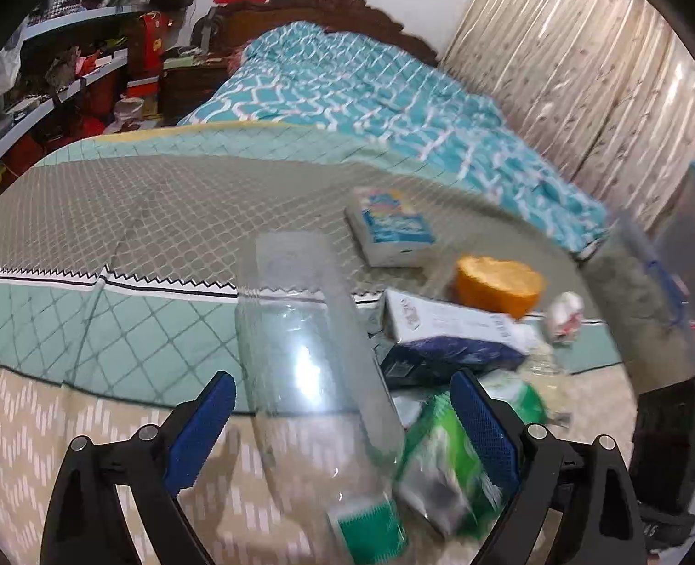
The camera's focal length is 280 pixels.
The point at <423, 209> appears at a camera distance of 36 cm.
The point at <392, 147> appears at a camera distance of 45 cm.
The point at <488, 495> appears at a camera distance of 9 cm.
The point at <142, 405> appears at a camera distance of 12 cm.
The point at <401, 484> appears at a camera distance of 11 cm.
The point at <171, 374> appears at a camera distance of 14 cm.
